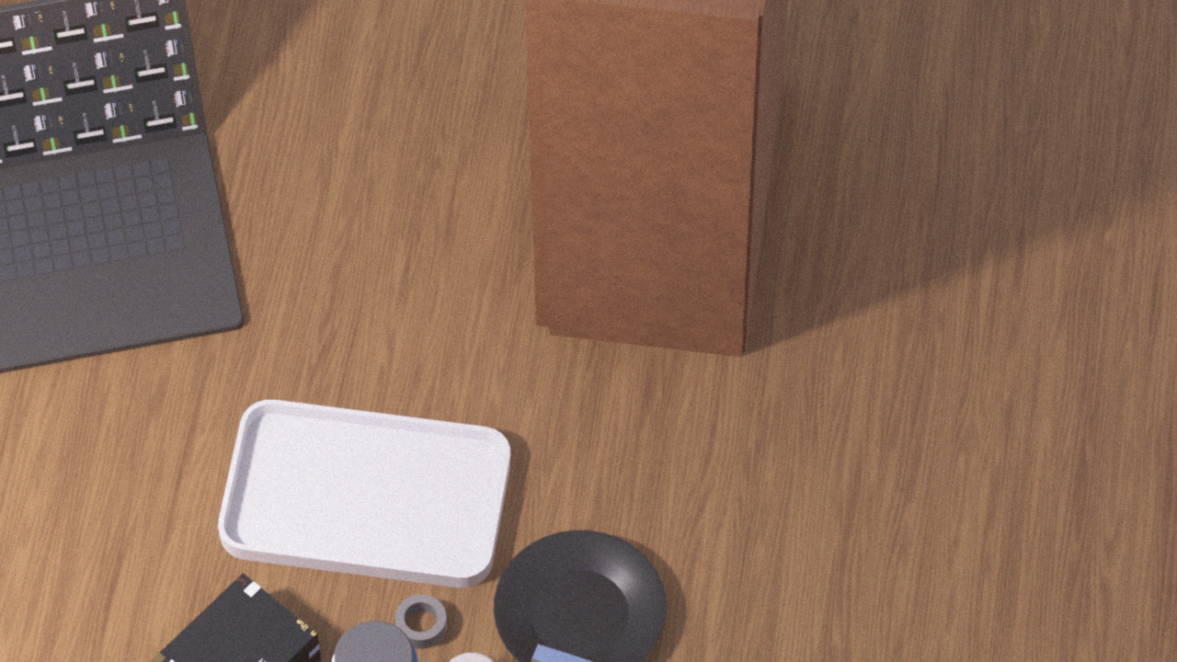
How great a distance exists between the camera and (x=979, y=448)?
4091 millimetres

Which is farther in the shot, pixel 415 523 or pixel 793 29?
pixel 793 29

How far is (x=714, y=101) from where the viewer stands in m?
3.763

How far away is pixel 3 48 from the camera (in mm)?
4129

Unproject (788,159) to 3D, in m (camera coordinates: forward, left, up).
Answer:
(4.266, -0.205, 0.176)

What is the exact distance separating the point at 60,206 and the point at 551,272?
53.4 cm

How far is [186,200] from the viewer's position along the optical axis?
423.1 centimetres

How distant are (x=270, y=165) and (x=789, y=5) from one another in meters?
0.572

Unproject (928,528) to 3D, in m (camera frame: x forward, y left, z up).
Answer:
(4.046, -0.331, -0.192)

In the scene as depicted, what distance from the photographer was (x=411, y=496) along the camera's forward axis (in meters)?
4.064

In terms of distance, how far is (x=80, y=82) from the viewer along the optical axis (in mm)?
4185

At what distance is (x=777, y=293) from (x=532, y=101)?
47.2 centimetres

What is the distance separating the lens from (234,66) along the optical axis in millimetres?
4330

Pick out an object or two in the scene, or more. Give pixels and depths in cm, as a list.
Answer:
- plate [580,599]: 400.4 cm

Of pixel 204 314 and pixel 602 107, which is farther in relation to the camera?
pixel 204 314

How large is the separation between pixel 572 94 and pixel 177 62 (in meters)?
0.573

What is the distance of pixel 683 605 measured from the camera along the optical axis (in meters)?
4.004
